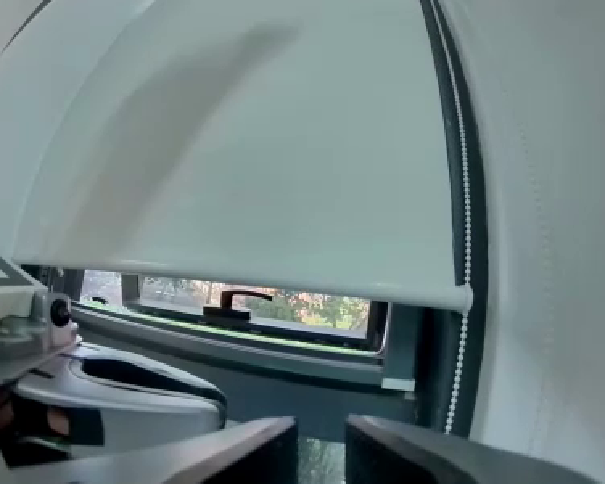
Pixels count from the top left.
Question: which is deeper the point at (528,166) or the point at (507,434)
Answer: the point at (528,166)

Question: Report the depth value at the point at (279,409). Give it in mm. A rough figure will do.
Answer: 226 mm

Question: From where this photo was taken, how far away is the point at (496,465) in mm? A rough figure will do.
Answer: 36 mm

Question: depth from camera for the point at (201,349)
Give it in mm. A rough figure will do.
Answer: 253 mm

